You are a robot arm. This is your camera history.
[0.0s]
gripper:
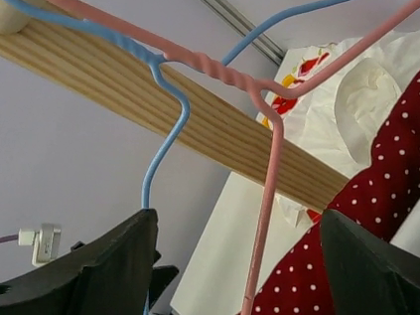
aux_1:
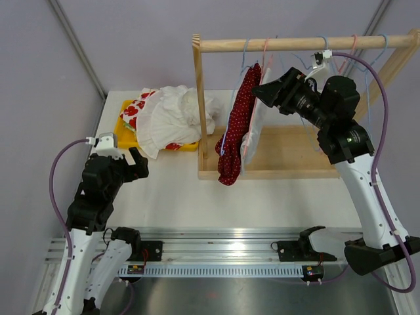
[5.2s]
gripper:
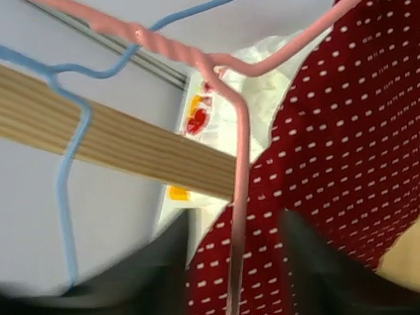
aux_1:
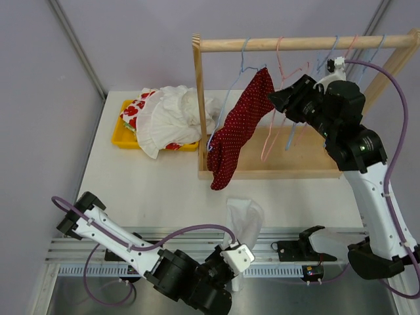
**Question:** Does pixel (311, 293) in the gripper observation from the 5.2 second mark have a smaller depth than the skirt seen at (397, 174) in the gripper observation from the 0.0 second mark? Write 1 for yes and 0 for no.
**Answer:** 1

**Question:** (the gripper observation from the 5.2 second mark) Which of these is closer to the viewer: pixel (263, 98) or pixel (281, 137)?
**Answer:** pixel (281, 137)

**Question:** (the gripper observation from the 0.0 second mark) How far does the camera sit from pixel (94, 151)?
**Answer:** ~83.1 centimetres

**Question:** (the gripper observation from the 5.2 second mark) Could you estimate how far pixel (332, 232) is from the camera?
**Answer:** ~18.5 centimetres

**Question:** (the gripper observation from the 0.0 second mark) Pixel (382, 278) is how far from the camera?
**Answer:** ~8.1 centimetres

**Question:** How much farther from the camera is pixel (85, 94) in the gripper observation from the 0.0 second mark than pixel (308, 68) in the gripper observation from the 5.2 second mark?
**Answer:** 9.0 centimetres

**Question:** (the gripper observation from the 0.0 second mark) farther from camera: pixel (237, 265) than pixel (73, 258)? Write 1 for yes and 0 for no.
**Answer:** 1

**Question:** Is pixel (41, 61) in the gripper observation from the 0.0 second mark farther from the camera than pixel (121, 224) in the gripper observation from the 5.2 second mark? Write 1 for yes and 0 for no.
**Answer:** 0

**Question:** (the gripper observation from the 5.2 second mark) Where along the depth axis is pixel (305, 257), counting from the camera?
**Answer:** ~10.9 centimetres

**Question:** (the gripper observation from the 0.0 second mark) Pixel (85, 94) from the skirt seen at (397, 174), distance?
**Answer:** ~19.9 centimetres

